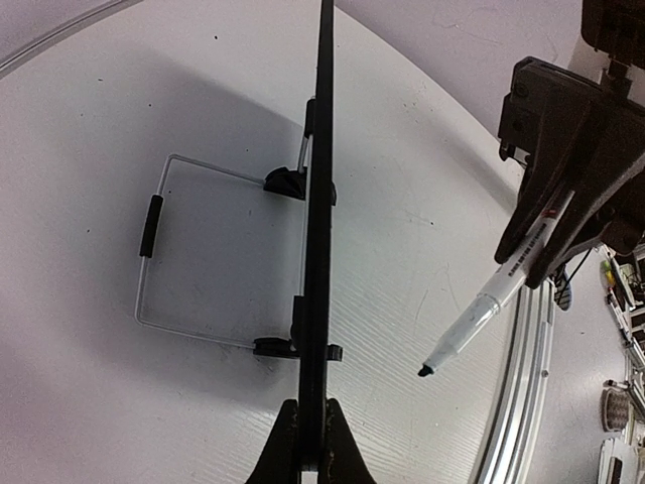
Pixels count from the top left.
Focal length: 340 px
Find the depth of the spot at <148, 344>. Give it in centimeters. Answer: 23.3 centimeters
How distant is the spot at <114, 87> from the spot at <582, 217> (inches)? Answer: 15.8 inches
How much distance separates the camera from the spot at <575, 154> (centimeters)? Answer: 10.8 centimeters
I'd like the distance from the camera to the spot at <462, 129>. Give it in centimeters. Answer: 56.0 centimeters
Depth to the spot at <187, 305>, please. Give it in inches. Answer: 10.2 inches
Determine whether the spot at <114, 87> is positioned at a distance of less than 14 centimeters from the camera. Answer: no
